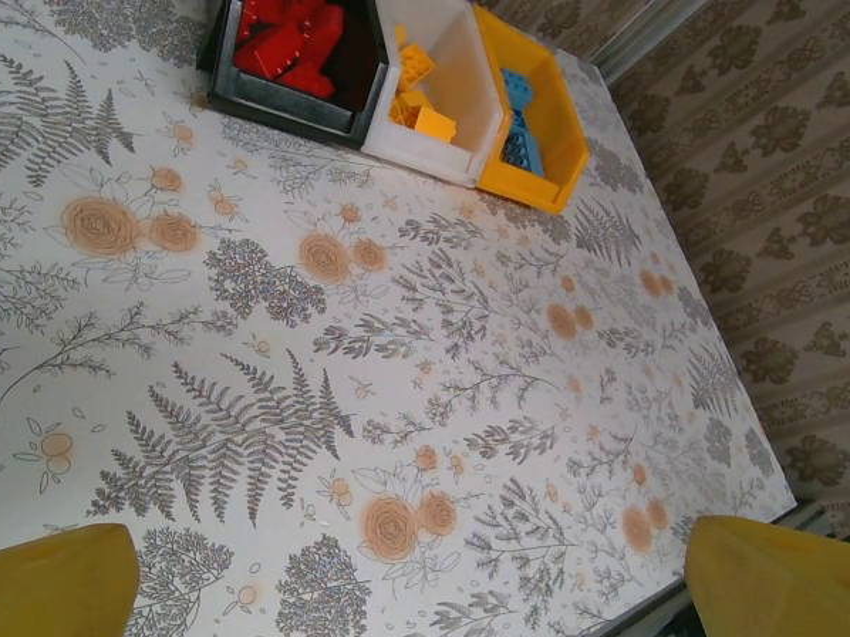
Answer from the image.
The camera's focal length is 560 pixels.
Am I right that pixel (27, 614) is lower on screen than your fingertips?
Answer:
Yes.
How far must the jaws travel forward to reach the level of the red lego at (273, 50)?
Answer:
Approximately 0.399 m.
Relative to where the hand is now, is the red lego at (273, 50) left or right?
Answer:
Going by the photo, left.
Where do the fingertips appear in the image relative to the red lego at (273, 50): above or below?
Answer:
In the image, the fingertips are below the red lego at (273, 50).
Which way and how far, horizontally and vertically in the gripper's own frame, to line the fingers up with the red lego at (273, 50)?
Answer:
Move the gripper 0.099 m left and 0.089 m up.
